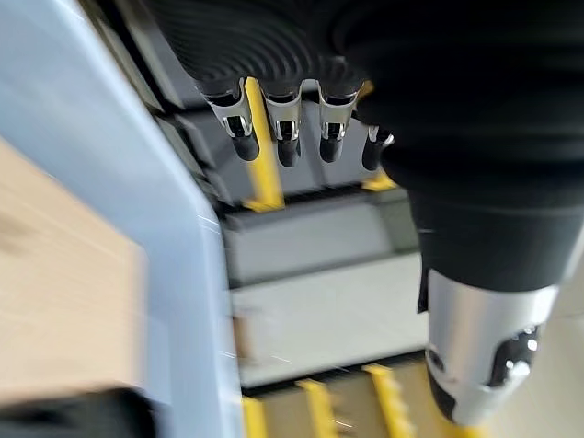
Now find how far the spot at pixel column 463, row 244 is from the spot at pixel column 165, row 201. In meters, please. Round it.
Around 0.30 meters.
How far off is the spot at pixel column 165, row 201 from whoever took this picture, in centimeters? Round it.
Around 31 centimeters.
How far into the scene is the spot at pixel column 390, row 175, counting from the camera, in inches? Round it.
Around 3 inches.
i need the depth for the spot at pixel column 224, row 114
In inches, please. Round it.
Around 6 inches.
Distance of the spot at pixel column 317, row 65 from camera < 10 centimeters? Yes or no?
Yes.
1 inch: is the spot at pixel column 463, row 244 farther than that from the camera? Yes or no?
Yes.
